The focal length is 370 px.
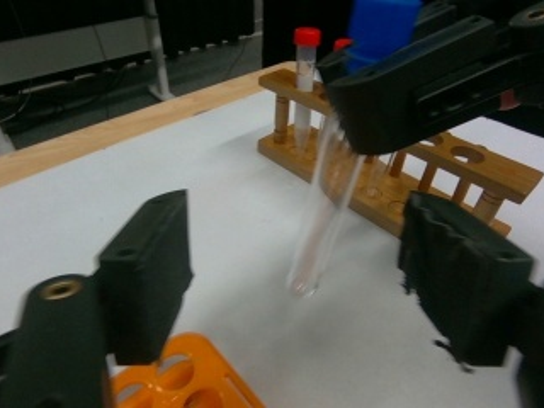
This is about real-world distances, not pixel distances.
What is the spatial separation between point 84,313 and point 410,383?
21.9 cm

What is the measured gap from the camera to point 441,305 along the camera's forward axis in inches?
3.30

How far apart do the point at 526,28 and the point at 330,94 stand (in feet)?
0.147

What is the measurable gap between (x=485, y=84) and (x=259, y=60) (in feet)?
7.795

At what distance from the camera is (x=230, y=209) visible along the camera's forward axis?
0.337 meters

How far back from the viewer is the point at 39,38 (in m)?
1.426

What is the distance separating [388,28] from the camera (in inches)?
3.82

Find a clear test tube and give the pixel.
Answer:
(322,221)

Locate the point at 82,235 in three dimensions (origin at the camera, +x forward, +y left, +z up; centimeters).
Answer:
(30.6, 16.0, -2.7)

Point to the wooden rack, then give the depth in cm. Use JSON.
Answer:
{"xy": [488, 170], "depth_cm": 24.6}

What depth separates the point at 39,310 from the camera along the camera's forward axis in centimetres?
6.2

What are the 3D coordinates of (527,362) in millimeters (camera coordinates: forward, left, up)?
(66, -46, -28)

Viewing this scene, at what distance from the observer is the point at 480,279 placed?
0.071 m

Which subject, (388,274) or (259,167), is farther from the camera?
(259,167)

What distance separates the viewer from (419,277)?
94mm

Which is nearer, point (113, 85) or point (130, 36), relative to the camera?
point (130, 36)

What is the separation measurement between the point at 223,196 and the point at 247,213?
1.30 inches

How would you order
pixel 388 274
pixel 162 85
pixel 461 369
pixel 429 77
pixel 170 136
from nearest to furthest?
pixel 429 77
pixel 461 369
pixel 388 274
pixel 170 136
pixel 162 85

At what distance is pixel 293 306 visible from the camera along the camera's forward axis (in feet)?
0.859
